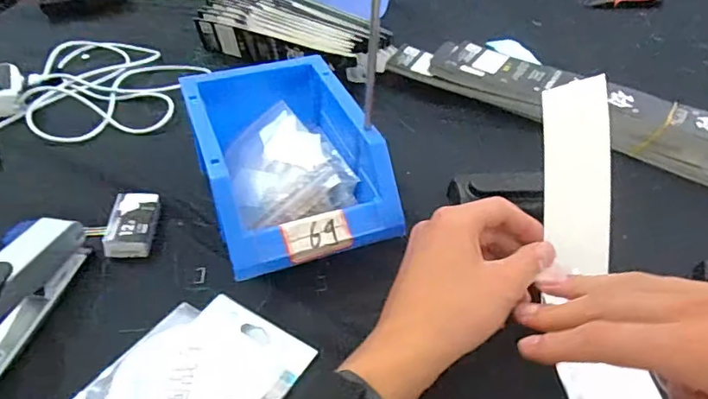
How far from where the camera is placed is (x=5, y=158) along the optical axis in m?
0.469

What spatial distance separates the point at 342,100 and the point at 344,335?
0.586 feet

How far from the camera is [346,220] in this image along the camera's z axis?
37.6 cm

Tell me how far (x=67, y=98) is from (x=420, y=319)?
415 millimetres

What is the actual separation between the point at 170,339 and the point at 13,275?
0.339 ft

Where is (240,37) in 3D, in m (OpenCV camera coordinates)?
(-0.126, -0.179, 0.600)

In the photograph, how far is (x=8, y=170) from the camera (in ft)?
1.526

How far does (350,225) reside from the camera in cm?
37.6

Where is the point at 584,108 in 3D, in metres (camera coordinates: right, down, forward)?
(0.152, -0.060, 0.358)

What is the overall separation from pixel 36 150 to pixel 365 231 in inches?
12.37

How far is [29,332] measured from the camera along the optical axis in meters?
0.347

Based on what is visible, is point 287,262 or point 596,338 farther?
point 287,262

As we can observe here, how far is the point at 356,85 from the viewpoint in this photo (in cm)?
57.0

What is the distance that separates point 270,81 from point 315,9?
0.735 feet

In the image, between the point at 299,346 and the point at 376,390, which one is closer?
the point at 376,390

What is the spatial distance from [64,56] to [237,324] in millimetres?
418

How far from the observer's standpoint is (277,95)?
456 millimetres

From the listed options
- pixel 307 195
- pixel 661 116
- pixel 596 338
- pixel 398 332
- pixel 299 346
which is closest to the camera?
pixel 596 338

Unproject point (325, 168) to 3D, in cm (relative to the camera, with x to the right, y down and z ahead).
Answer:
(-2.0, -2.2, 39.4)

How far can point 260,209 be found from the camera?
1.298 ft

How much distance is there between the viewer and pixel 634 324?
9.74 inches

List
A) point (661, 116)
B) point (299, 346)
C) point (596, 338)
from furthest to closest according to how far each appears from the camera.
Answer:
point (661, 116) > point (299, 346) > point (596, 338)

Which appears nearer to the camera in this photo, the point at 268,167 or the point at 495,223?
the point at 495,223
